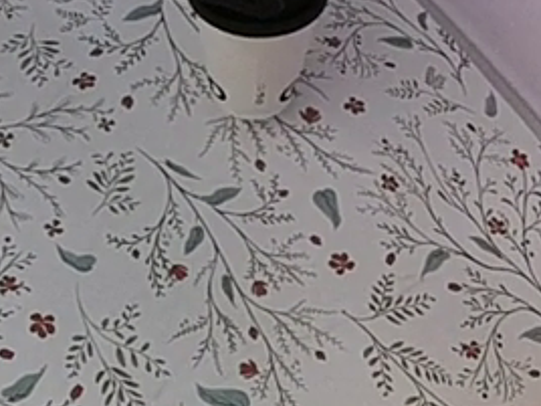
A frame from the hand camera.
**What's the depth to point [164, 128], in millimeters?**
~497 millimeters

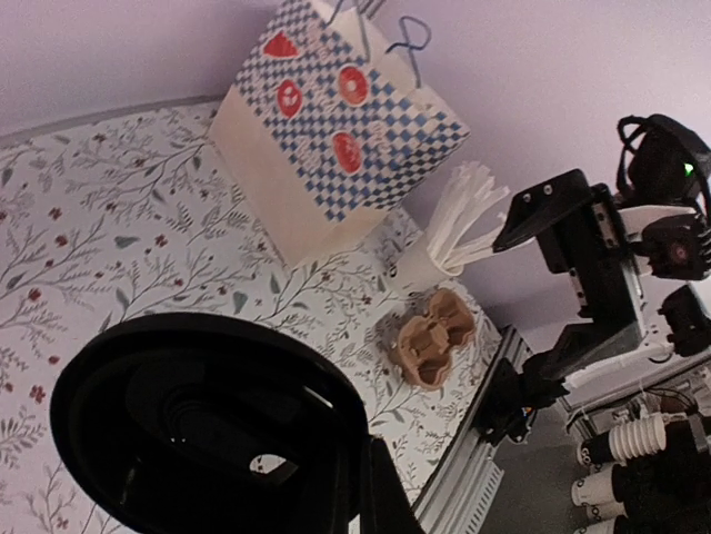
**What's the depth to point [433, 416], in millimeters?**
~539 millimeters

